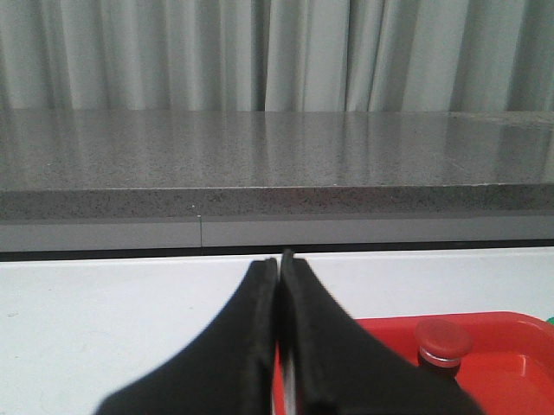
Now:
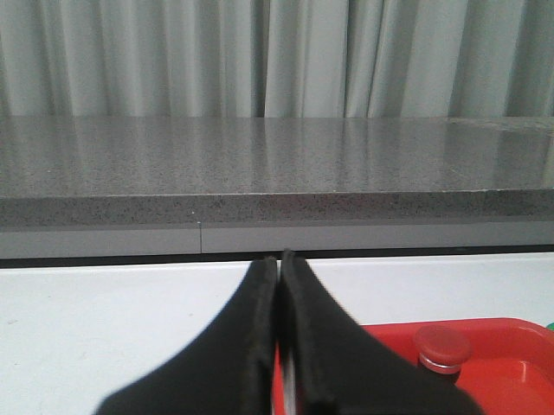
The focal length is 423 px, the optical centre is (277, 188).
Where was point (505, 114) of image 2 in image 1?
[506, 109]
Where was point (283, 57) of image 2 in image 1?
[284, 50]
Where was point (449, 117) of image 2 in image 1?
[450, 111]
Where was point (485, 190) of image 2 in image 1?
[486, 184]
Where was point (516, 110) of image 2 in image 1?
[517, 105]
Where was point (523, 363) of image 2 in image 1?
[522, 357]
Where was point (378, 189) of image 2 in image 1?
[379, 183]
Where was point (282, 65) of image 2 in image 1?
[283, 58]
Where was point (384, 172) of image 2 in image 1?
[385, 166]
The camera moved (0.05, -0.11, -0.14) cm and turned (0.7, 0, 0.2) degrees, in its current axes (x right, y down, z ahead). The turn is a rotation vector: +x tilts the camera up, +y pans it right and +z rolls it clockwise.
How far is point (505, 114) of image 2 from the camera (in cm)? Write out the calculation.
Same point in image 1: (506, 109)
Lens distortion: small
Without the rotation = (506, 109) rotated by (-0.7, 0, -0.2) degrees = (505, 114)
Disparity in x = 505 - 505 = 0 px, too small to triangulate
Depth ≈ 107.6 cm
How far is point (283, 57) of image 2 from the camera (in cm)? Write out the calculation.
Same point in image 1: (284, 50)
Lens distortion: small
Without the rotation = (284, 50) rotated by (-0.7, 0, -0.2) degrees = (284, 56)
Disparity in x = 284 - 283 = 1 px, too small to triangulate
Depth ≈ 100.0 cm
